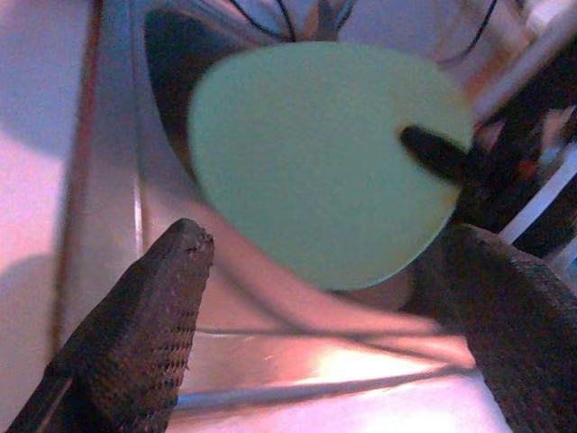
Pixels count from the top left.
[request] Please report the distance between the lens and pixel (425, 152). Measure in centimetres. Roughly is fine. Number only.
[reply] 28
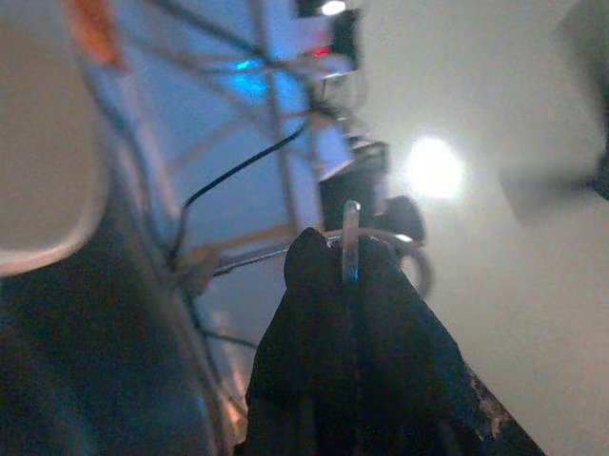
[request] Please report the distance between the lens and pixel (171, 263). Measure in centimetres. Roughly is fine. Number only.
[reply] 53
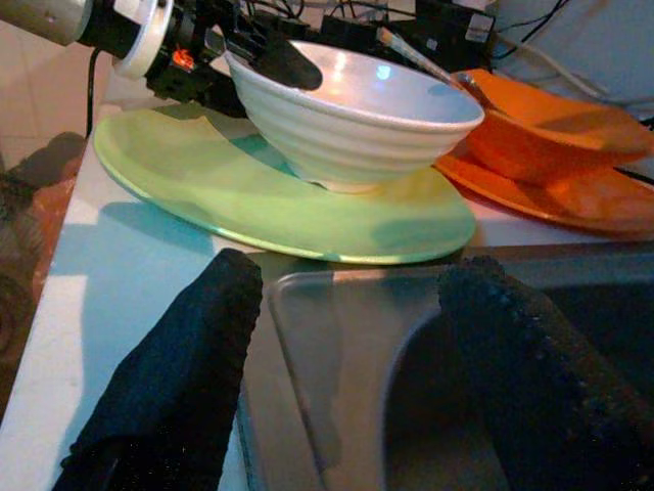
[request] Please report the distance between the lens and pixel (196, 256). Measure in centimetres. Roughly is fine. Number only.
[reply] 19
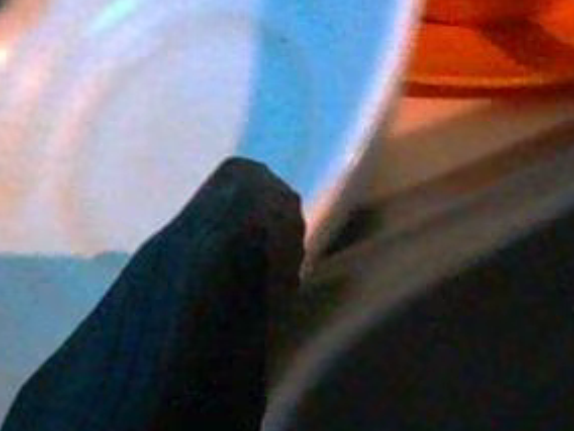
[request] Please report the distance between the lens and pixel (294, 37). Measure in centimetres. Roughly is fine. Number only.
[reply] 20
